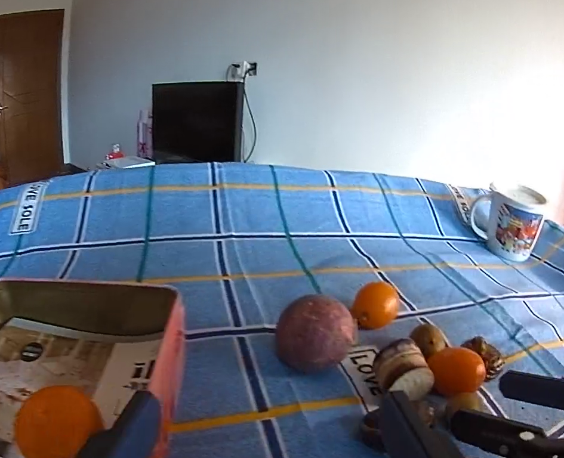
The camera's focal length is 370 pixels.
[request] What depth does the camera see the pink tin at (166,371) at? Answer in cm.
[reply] approx. 16.0 centimetres
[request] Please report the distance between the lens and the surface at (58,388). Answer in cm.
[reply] approx. 13.8 centimetres
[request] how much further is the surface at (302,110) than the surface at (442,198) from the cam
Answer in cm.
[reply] approx. 105.1 centimetres
